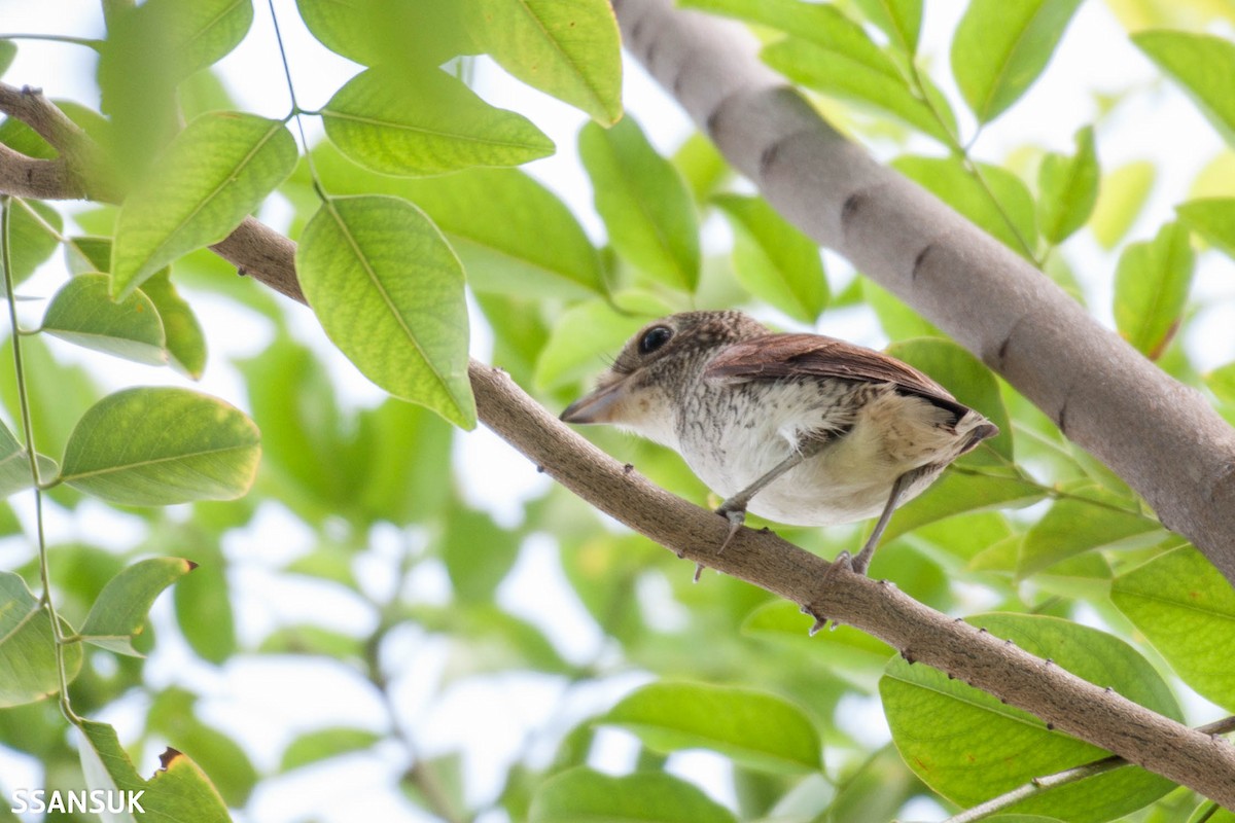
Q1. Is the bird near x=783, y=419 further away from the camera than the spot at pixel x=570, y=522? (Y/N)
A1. N

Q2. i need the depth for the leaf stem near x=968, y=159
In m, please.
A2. 0.509 m

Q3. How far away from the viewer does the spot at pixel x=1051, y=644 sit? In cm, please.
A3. 42.1 cm

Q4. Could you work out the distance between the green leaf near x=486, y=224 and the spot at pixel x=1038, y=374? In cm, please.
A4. 17.2 cm

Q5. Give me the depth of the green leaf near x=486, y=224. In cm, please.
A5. 50.7 cm

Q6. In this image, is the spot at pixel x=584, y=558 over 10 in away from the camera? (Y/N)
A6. Y

